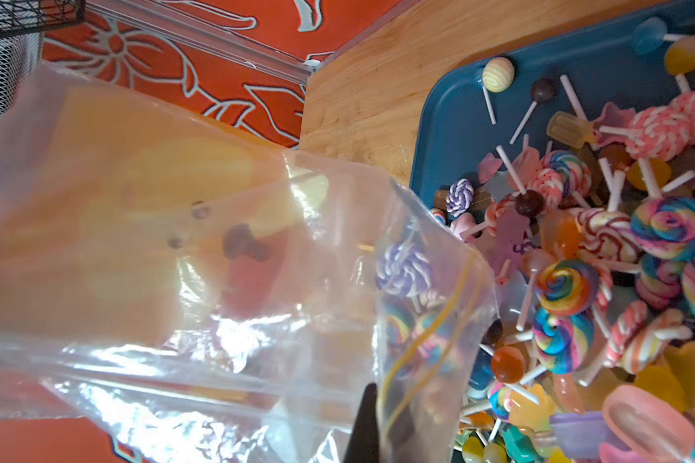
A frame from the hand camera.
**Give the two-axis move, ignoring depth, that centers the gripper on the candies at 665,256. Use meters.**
0.104 right / 0.019 up

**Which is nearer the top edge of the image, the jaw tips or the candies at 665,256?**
the candies at 665,256

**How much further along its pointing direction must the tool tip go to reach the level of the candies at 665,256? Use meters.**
0.041

